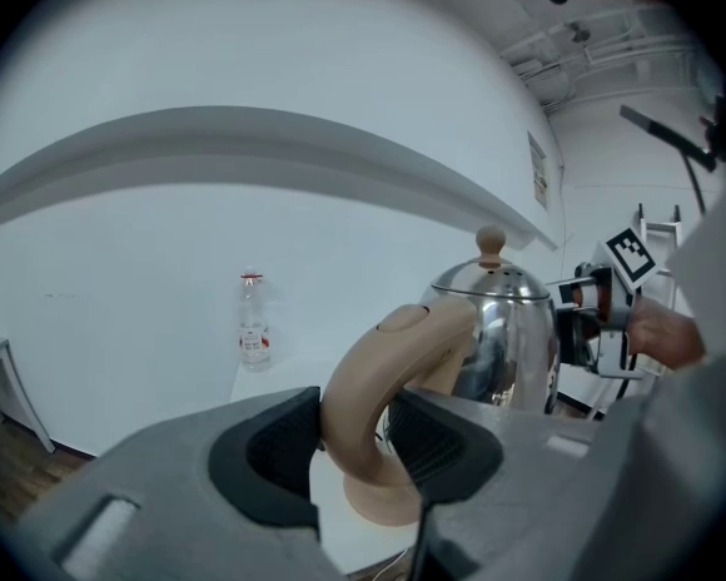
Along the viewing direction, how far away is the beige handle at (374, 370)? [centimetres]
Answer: 7.9 cm
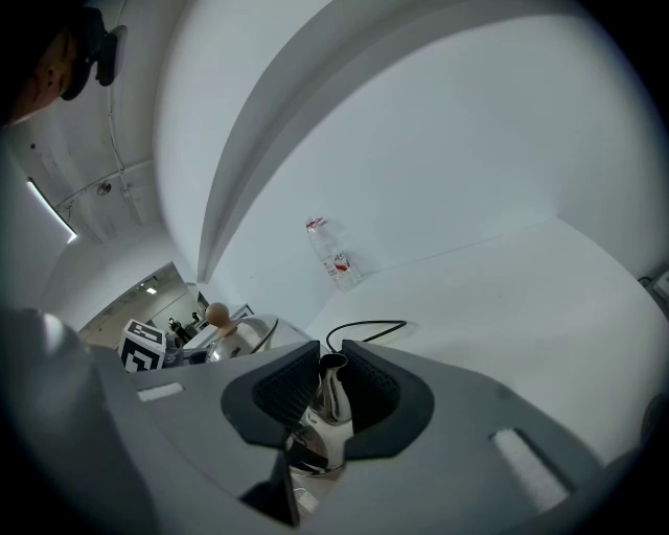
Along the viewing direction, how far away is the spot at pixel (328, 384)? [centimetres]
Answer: 9.3 cm
